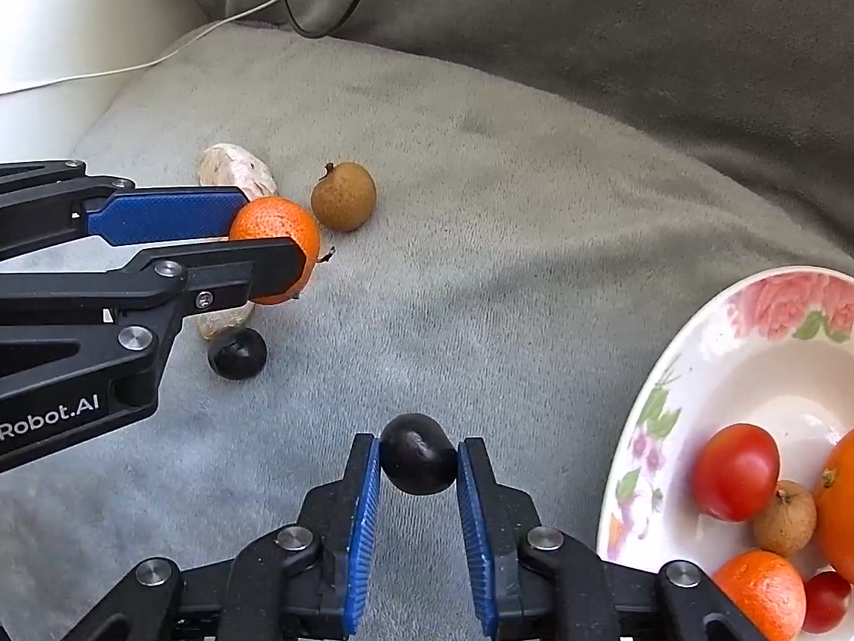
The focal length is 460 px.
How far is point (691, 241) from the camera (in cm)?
16.1
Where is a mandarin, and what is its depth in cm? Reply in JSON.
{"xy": [762, 595], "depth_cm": 9.0}
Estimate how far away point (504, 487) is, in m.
0.097
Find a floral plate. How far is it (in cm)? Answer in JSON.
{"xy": [784, 325], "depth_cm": 12.8}
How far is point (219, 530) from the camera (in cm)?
16.6
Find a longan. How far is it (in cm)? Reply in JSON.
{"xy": [784, 518], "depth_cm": 10.4}
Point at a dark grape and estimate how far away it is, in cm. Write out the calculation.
Position in the image: (419, 463)
Endpoints: (418, 413), (418, 495)
Span in pixels = 495 - 413 = 82 px
Real span ≈ 2.2 cm
Distance from the camera = focal length · real span / span in pixels = 460 · 2.2 / 82 = 12.3 cm
